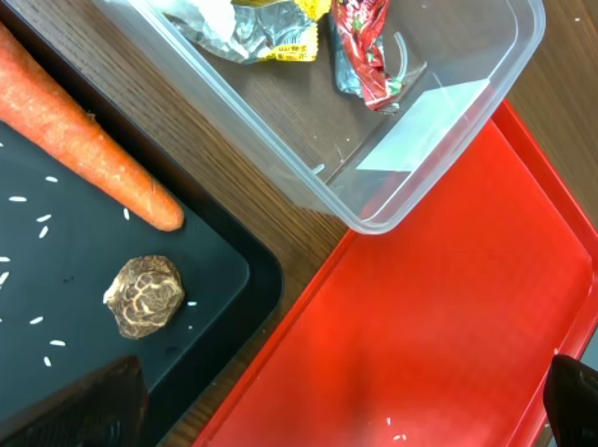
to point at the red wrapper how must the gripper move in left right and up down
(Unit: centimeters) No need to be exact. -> 1 centimetre to the right, 8 centimetres up
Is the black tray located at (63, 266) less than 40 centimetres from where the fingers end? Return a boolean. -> True
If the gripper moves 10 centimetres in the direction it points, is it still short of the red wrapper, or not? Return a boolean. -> True
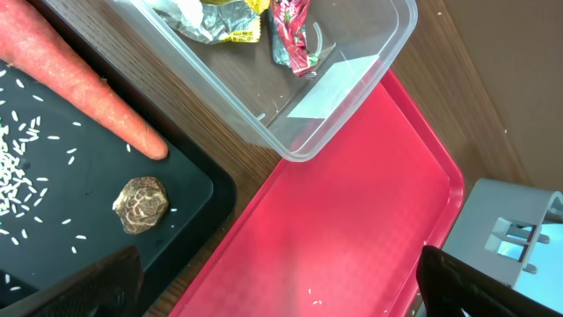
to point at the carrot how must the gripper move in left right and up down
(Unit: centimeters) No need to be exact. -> 15 centimetres to the left, 5 centimetres up
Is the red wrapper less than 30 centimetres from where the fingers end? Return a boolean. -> True
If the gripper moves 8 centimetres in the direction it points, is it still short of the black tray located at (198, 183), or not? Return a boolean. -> True
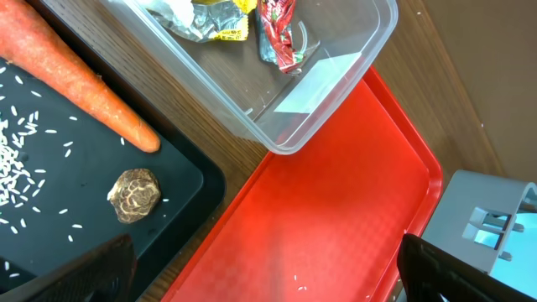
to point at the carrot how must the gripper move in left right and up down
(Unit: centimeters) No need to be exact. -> 15 centimetres to the left, 5 centimetres up
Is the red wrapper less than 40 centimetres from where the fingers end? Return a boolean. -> True
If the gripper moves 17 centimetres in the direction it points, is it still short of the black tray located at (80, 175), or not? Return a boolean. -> False
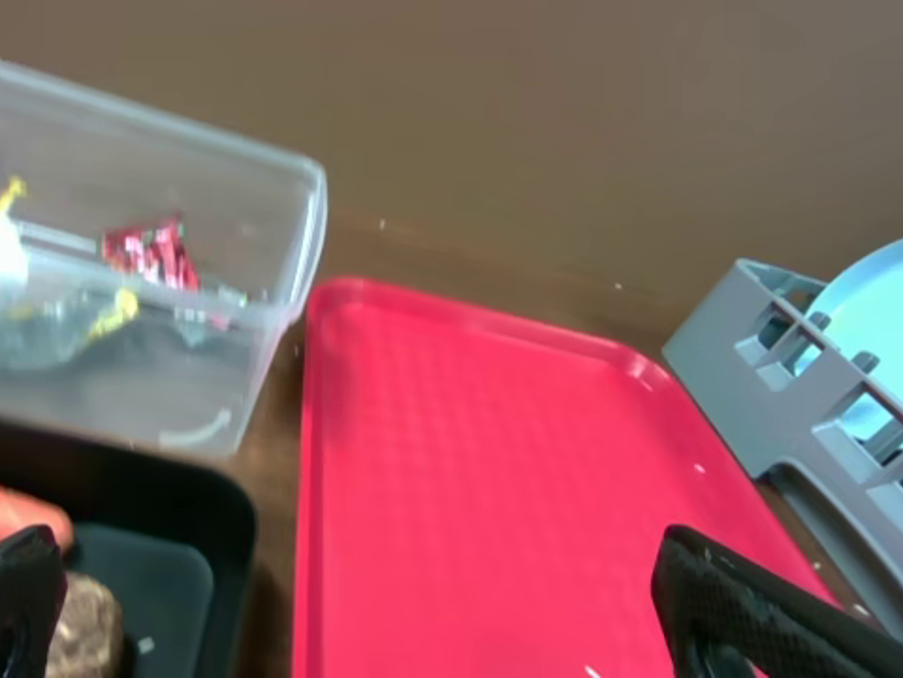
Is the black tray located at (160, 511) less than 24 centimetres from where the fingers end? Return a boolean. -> True
